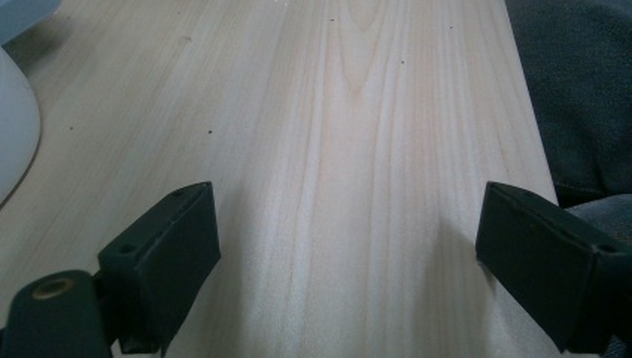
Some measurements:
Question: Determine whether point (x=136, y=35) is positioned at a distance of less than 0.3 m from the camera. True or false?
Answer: True.

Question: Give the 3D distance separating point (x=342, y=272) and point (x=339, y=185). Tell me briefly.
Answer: The distance of point (x=342, y=272) from point (x=339, y=185) is about 3.0 cm.

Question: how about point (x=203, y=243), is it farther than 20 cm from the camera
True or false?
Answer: False.

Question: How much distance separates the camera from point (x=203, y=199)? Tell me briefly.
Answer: In this image, the depth of point (x=203, y=199) is roughly 8.1 cm.

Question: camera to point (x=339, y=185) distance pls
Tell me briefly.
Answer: In this image, the depth of point (x=339, y=185) is roughly 11.3 cm.

